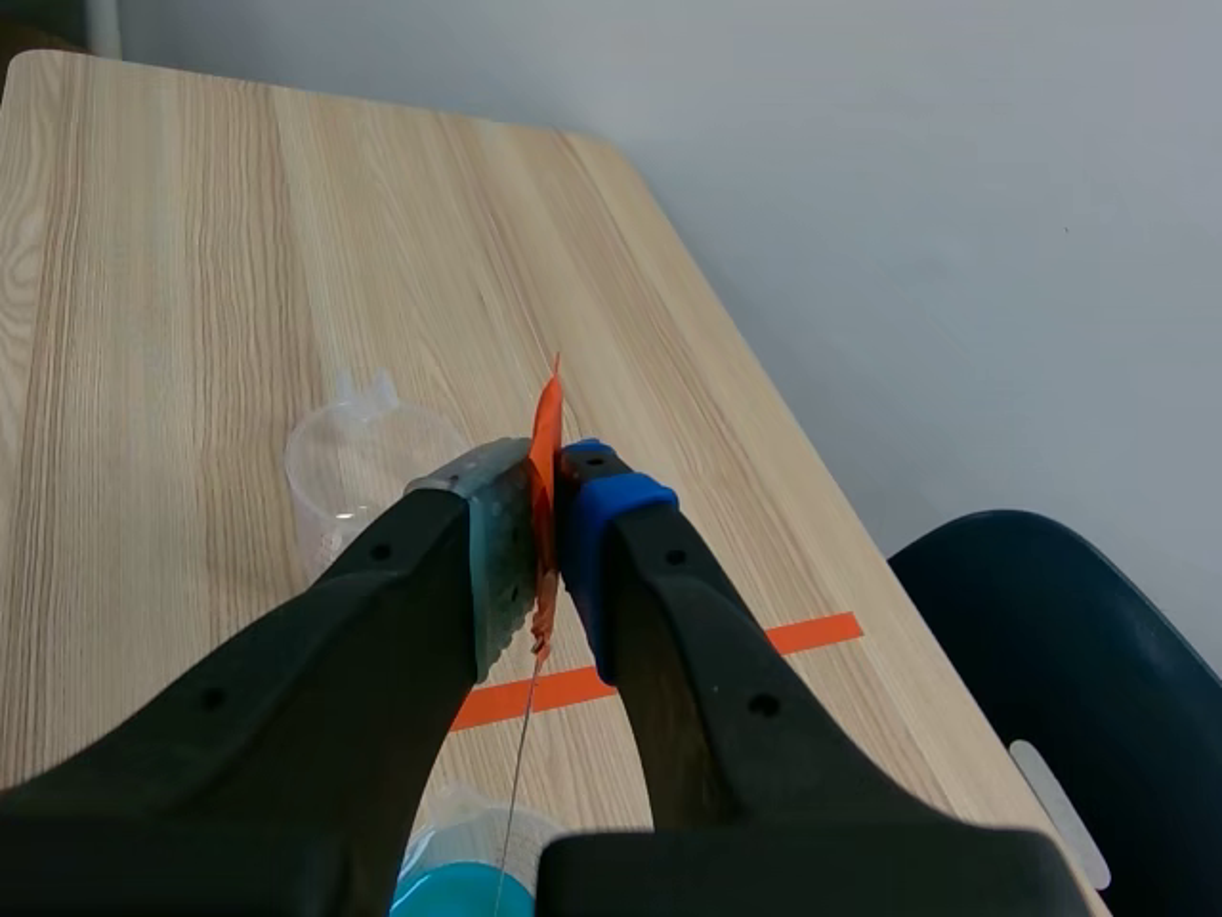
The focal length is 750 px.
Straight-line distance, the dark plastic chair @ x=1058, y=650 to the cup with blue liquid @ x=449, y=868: 47 cm.
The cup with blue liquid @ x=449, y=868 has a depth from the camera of 33 cm.
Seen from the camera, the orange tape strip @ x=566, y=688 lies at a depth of 43 cm.
